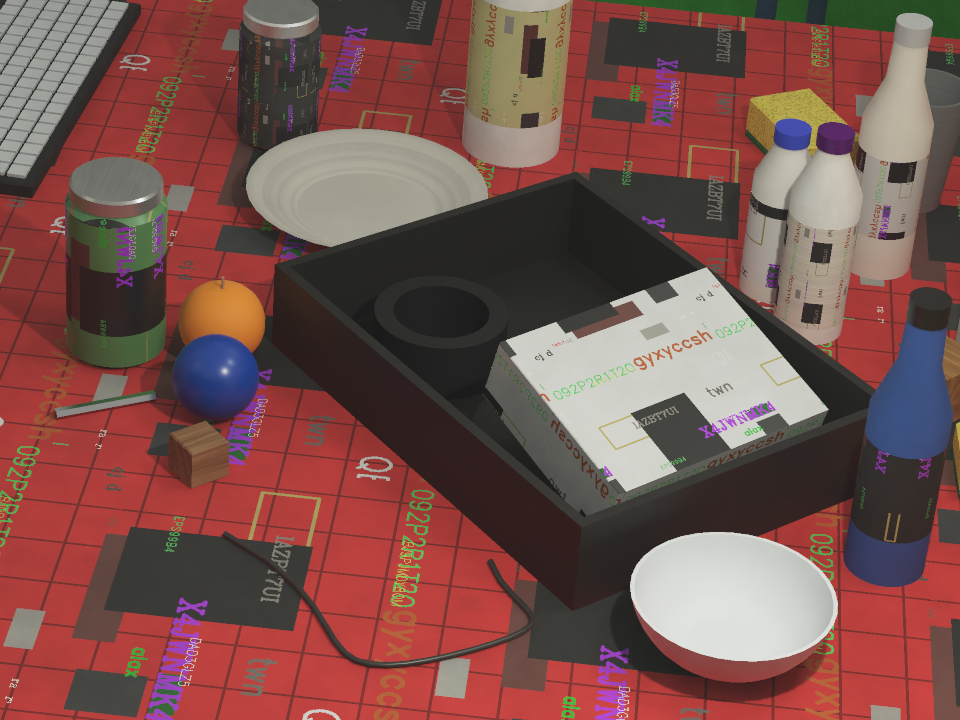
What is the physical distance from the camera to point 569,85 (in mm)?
2775

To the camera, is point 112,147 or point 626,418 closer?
point 626,418

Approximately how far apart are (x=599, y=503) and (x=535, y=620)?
0.104 m

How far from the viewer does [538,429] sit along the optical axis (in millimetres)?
2182

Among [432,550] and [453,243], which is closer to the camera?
[432,550]

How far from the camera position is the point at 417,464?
2.238 m

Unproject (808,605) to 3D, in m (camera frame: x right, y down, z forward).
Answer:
(0.232, 0.174, 2.094)

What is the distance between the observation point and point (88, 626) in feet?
6.769

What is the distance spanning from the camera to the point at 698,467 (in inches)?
85.05

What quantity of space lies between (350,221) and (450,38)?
0.367 m

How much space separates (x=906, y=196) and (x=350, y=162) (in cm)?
49.1

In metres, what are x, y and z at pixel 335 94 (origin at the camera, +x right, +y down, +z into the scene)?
(-0.133, -0.245, 2.730)

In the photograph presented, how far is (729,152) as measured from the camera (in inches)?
105.86

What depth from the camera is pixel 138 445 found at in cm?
224.7

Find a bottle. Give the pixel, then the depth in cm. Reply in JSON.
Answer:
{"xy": [820, 239], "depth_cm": 237.3}

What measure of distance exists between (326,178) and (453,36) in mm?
312

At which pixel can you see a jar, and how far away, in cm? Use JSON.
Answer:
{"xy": [116, 263], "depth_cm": 226.9}

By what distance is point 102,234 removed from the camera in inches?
88.78

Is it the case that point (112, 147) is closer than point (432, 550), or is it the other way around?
point (432, 550)
